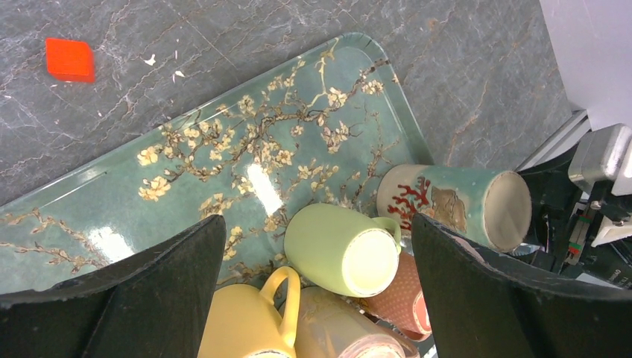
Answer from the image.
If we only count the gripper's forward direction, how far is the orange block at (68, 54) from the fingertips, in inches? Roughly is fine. 6 in.
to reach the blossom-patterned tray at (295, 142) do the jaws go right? No.
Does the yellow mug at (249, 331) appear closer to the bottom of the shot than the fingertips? Yes.
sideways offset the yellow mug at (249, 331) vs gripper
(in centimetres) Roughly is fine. Left by 5 cm.
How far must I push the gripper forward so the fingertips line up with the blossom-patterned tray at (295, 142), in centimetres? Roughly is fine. 17 cm.
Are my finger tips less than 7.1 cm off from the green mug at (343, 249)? No.
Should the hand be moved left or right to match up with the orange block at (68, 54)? Left.
